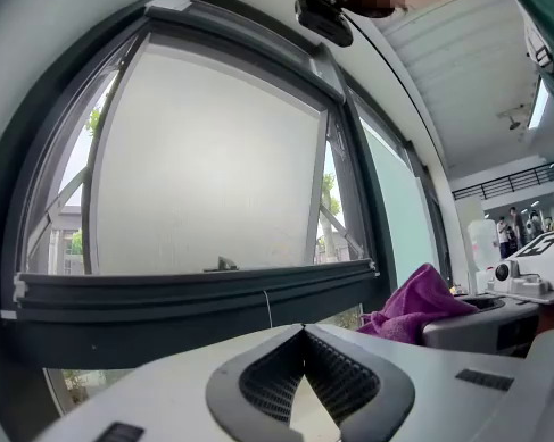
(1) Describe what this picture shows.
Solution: A gripper with dark ribbed fingers faces a dark-framed, frosted window that is tilted open, with a purple cloth to the right and people in the background.
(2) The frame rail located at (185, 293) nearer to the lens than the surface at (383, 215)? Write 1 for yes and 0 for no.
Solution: 1
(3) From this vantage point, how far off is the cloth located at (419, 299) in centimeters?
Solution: 9.8
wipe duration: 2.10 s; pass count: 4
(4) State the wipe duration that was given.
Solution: The wipe duration is 2.10 s.
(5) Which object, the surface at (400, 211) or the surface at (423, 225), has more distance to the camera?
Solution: surface at (423, 225)
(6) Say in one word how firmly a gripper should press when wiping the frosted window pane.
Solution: Gently
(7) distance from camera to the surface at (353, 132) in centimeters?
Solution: 65.4
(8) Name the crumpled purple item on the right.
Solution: A purple cloth
